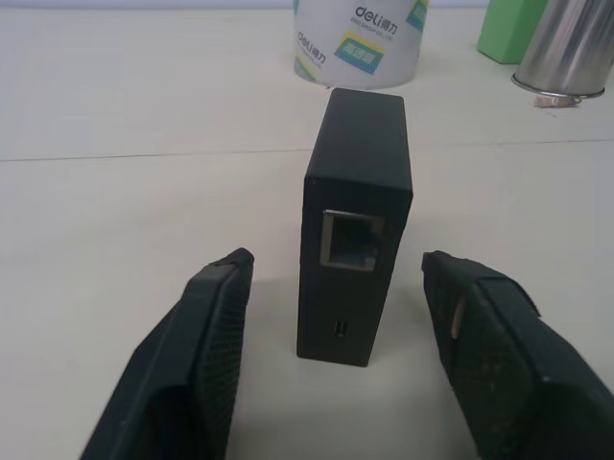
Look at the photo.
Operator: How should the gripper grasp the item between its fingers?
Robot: Center the fingers on its two opposite sides and close gently so it doesn't tip over.
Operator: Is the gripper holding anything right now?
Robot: No, its jaws are open.
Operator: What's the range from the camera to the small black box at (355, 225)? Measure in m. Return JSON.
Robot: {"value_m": 0.078}
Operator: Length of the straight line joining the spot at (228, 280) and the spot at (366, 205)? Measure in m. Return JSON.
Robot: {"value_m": 0.032}
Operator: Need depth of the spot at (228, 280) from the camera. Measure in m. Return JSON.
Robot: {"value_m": 0.079}
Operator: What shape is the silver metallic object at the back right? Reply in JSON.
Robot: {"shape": "cylindrical"}
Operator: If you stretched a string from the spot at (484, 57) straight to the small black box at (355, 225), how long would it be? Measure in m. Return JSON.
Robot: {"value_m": 0.341}
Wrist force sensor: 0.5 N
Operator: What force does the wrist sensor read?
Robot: The wrist force sensor reads 0.5 N.
